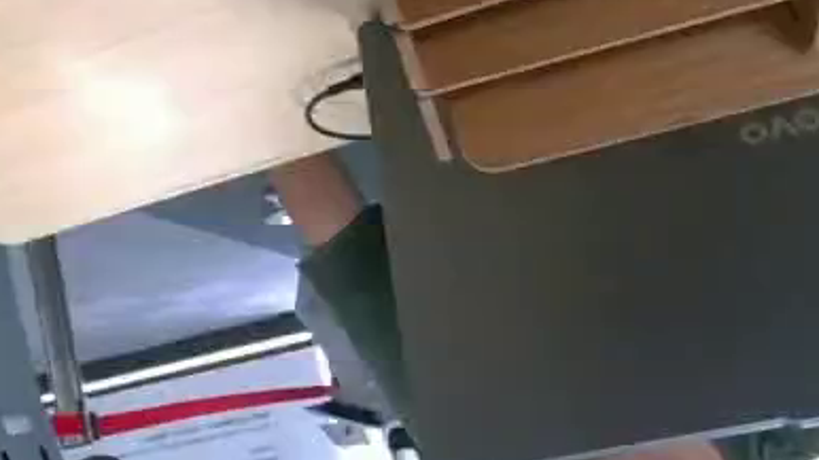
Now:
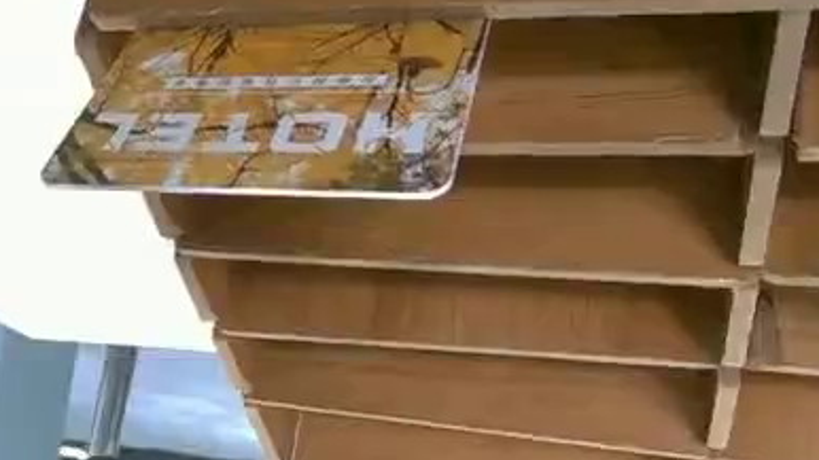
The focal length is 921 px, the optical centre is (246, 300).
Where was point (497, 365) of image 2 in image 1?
out of view
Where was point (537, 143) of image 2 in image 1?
out of view
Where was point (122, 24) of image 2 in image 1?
out of view
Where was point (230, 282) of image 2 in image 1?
out of view
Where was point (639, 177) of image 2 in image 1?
out of view
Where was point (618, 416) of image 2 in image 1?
out of view
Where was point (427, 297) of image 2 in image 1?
out of view
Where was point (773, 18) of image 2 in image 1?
out of view
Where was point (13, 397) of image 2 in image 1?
out of view
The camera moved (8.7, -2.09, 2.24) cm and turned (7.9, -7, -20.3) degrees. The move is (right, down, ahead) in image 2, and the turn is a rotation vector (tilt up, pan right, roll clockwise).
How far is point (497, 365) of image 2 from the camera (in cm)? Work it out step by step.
Match in image 1: out of view, so can't triangulate
Depth ≈ 19.8 cm
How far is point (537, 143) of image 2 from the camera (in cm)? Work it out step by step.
Match in image 1: out of view, so can't triangulate
Depth ≈ 14.0 cm
